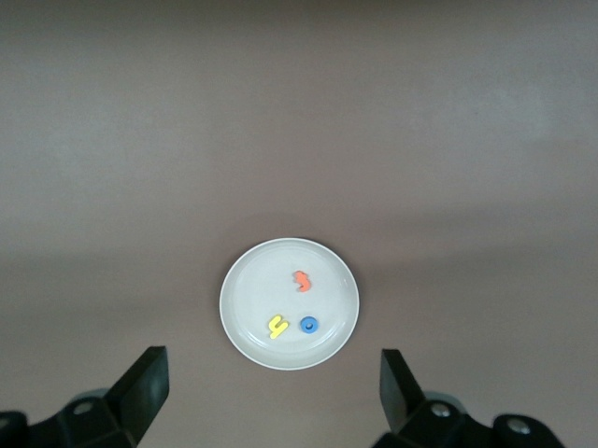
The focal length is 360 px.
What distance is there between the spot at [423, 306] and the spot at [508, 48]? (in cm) The spot at [508, 48] lies at a distance from the spot at [423, 306] of about 38.5 centimeters.
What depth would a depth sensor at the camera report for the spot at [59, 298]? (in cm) Seen from the camera, the spot at [59, 298] lies at a depth of 52.3 centimeters.
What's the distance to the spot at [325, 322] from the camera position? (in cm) The range from the camera to the spot at [325, 322] is 54.0 centimeters.
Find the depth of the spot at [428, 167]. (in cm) The spot at [428, 167] lies at roughly 51.4 centimeters from the camera.
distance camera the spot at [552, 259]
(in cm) The camera depth at the spot at [552, 259] is 54.4 centimeters.
